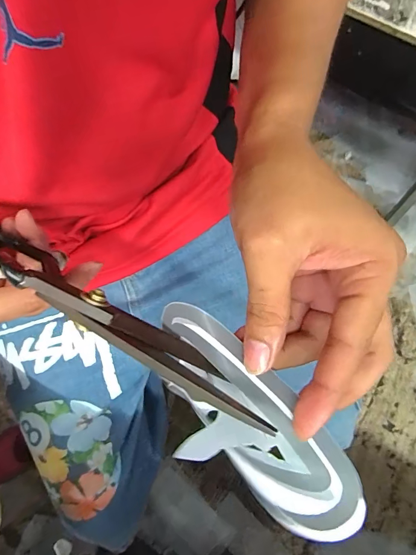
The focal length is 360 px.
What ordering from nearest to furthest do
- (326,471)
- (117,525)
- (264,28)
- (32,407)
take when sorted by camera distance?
(326,471) < (264,28) < (32,407) < (117,525)

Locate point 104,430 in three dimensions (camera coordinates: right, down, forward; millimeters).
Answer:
(-121, 178, 416)

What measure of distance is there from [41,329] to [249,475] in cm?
29.0

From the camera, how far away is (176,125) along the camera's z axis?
12.53 inches

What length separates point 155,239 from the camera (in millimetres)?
379

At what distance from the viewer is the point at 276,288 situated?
15.9 cm

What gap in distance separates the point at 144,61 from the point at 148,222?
0.154 metres

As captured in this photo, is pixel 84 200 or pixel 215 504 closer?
pixel 84 200

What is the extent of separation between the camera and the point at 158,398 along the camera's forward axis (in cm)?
52.4

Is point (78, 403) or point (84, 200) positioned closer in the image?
point (84, 200)

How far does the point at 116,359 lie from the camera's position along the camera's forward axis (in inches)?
15.91

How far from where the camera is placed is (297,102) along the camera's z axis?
0.641ft

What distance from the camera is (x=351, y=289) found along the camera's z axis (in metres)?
0.160

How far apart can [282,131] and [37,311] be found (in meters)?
0.173

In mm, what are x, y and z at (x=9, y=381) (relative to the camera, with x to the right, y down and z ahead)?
(-226, 118, 406)

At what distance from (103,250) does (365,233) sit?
267 mm

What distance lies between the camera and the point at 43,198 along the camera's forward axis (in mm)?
274

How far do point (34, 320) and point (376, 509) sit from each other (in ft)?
3.239

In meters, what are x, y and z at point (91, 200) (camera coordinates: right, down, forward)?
(-0.102, -0.067, 0.313)

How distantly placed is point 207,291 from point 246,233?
24.8cm

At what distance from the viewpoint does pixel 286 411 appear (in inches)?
6.62

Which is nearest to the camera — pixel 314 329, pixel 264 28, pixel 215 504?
pixel 314 329

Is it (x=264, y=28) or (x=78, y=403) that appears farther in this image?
(x=78, y=403)
